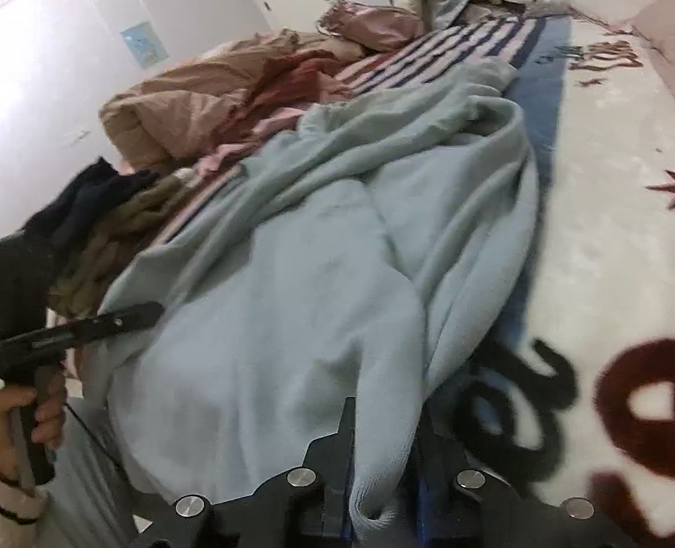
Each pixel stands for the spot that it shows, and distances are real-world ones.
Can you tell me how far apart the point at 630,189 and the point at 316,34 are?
122.1 cm

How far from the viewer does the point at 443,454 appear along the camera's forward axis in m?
0.08

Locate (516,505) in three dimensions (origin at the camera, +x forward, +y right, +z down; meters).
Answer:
(0.059, 0.038, 0.049)

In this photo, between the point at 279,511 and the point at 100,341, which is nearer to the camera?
the point at 279,511

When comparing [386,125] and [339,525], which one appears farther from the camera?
[386,125]

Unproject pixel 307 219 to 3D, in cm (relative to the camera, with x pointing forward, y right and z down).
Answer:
(23.5, -2.0, -3.6)

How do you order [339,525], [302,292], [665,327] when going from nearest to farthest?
[339,525] < [665,327] < [302,292]

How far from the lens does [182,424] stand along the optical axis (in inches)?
6.96

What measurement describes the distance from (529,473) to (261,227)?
23.5 cm

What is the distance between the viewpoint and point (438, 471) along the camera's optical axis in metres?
0.08

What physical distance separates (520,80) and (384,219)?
1.070ft

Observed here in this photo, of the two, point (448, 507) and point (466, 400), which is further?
point (466, 400)

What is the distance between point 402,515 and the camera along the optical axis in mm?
78

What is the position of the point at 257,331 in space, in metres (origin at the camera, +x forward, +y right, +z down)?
(0.174, -0.040, 0.028)

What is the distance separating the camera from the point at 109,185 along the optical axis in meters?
0.45

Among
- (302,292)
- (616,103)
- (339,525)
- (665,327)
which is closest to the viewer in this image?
(339,525)

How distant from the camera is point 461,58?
56.8 cm

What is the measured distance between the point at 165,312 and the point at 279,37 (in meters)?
1.08

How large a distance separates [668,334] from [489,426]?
77 millimetres

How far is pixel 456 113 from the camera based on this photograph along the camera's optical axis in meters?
0.24

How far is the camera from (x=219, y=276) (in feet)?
0.85

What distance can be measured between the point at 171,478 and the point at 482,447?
0.577ft

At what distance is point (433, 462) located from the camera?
81mm
